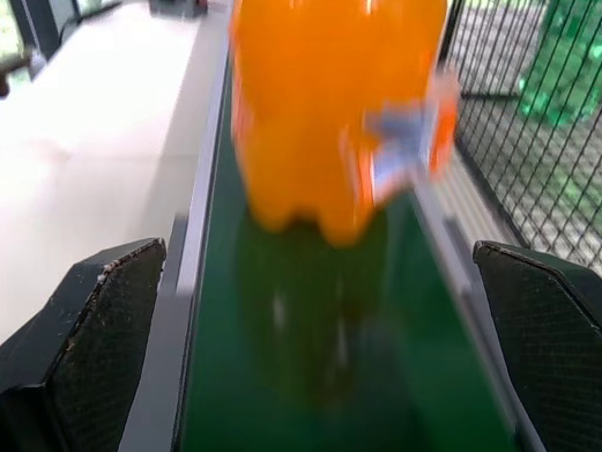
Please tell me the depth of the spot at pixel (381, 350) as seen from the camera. I'd say 135 mm.
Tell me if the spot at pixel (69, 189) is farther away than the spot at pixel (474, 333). yep
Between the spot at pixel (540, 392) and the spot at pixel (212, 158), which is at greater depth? The spot at pixel (212, 158) is the more distant one.
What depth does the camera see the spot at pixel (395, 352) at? Around 134 mm.
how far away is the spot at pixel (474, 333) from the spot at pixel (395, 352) They're about 25 mm apart.
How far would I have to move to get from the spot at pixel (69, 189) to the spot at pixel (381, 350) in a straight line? Just about 267 mm.
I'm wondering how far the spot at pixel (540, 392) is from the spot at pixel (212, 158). I'd say 157 mm.
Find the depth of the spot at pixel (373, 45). About 120 mm from the camera.
